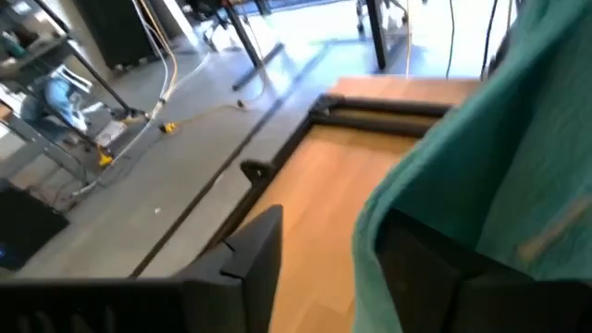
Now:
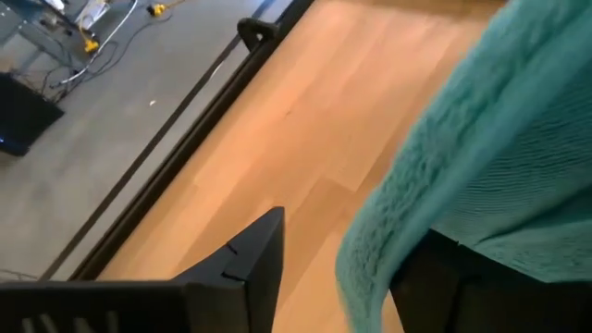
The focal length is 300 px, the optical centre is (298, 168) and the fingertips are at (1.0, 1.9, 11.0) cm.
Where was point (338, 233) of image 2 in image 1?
out of view
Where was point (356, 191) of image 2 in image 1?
[346, 314]
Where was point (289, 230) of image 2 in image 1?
out of view
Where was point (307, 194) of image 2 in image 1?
[303, 318]
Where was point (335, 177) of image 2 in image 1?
[326, 303]
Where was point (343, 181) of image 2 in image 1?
[333, 307]
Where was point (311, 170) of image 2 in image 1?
[305, 295]
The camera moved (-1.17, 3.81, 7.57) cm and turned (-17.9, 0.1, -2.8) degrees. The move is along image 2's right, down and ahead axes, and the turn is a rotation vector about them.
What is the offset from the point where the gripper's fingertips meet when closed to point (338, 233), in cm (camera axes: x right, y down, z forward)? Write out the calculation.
In image 1: out of view, so can't triangulate
Estimated depth: about 32.2 cm
Right of the camera = (x - centre x) * depth / focal length = (338 - 298) * 32.2 / 300 = 4.3 cm
Down from the camera = (y - centre y) * depth / focal length = (233 - 168) * 32.2 / 300 = 7.0 cm
From the fingertips = (right, down, depth) - fingertips = (4.3, 7.0, 32.2) - (1.0, 1.9, 11.0) = (3.3, 5.1, 21.2) cm
Between the fingers? no
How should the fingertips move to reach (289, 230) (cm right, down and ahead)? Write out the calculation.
In image 1: out of view, so can't triangulate
Estimated depth: about 34.1 cm
Right of the camera = (x - centre x) * depth / focal length = (289 - 298) * 34.1 / 300 = -1.0 cm
Down from the camera = (y - centre y) * depth / focal length = (230 - 168) * 34.1 / 300 = 7.0 cm
From the fingertips = (right, down, depth) - fingertips = (-1.0, 7.0, 34.1) - (1.0, 1.9, 11.0) = (-2.0, 5.1, 23.1) cm
Between the fingers? no
